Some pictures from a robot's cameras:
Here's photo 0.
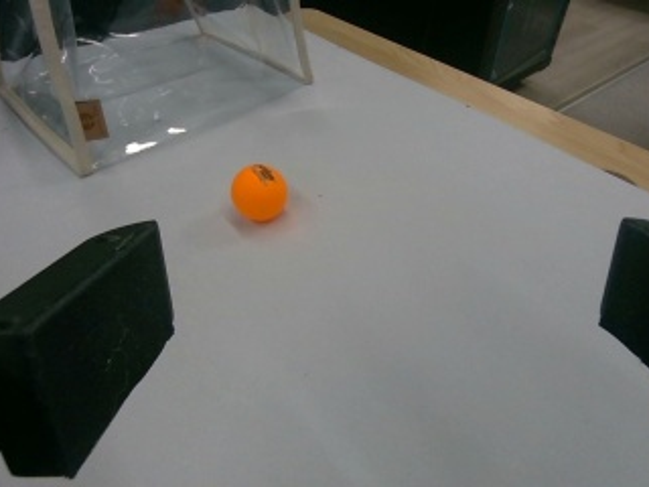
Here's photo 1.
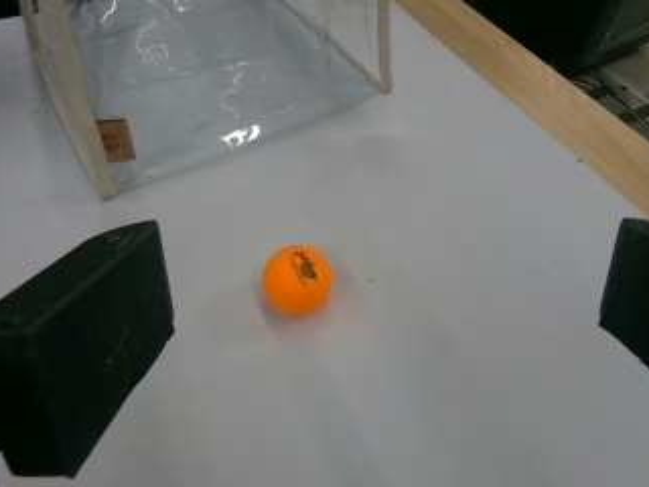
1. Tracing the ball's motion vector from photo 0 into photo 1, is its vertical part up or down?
down
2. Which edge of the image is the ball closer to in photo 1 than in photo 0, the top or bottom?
bottom
